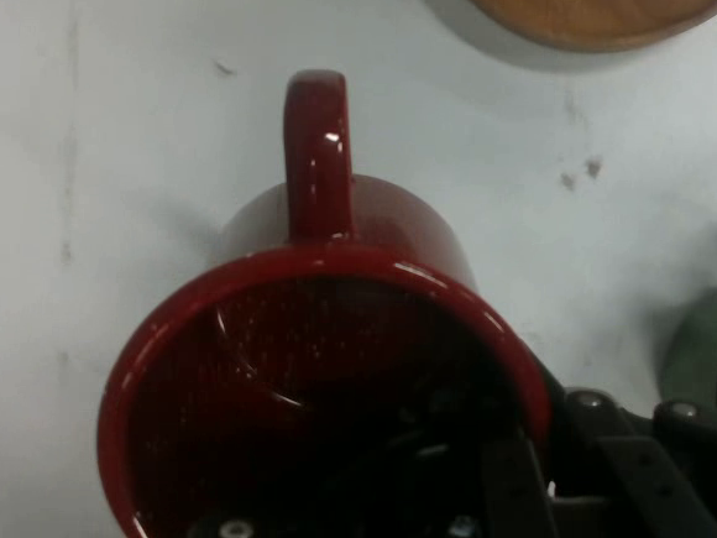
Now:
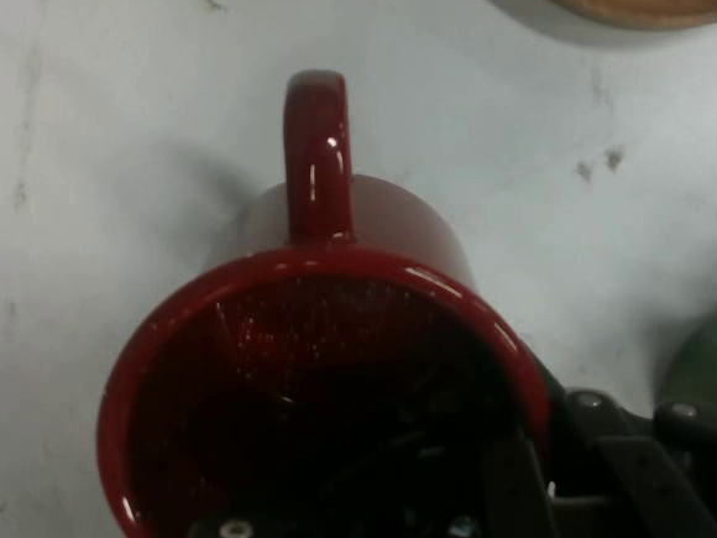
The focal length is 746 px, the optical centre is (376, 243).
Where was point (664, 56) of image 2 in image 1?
[627, 73]
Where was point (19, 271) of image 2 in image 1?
[70, 322]
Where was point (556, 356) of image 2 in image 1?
[563, 351]
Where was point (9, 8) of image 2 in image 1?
[46, 91]
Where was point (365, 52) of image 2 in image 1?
[361, 97]
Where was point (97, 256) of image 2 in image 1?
[138, 301]
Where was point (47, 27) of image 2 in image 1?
[81, 105]
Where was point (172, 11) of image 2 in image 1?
[189, 80]
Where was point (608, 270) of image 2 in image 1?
[601, 268]
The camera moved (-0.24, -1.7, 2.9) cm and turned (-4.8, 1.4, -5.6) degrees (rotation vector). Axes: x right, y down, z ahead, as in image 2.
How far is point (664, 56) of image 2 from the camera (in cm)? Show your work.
Same point in image 1: (627, 73)
Lens distortion: small
Without the rotation = (627, 73) rotated by (4.8, -1.4, 5.6) degrees = (631, 33)
Parallax in x = 631 − 664 = -33 px
Pixels from centre = 631 − 376 = 255 px
Depth = (focal length × move right − pixels from centre × move ahead) ÷ parallax = (746 × (-0.24) − 255 × 2.9) ÷ (-33) = (-179.04 − 739.5) ÷ (-33) = -918.54 ÷ (-33) = 27.8 cm
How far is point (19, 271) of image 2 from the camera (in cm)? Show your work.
Same point in image 1: (70, 322)
Lens distortion: small
Without the rotation = (70, 322) rotated by (4.8, -1.4, 5.6) degrees = (46, 229)
Parallax in y = 229 − 271 = -42 px
Pixels from centre = 229 − 243 = -14 px
Depth = (focal length × move down − pixels from centre × move ahead) ÷ parallax = (746 × (-1.7) − (-14) × 2.9) ÷ (-42) = (-1268.2 − (-40.6)) ÷ (-42) = -1227.6 ÷ (-42) = 29.2 cm
